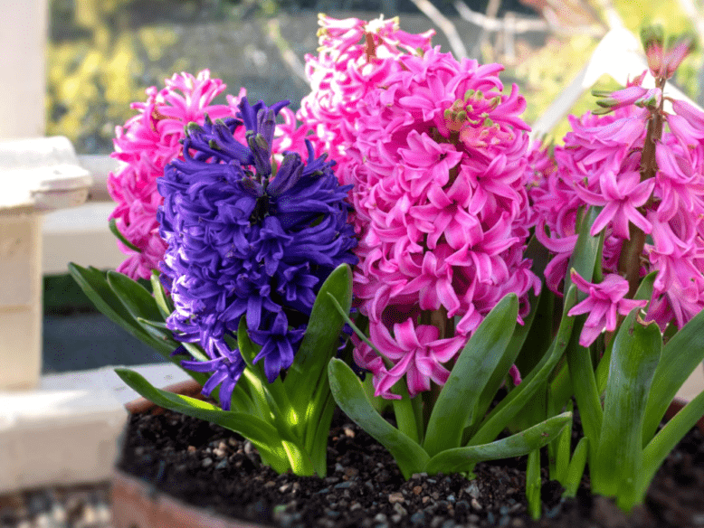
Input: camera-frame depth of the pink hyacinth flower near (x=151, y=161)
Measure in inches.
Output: 23.9 inches
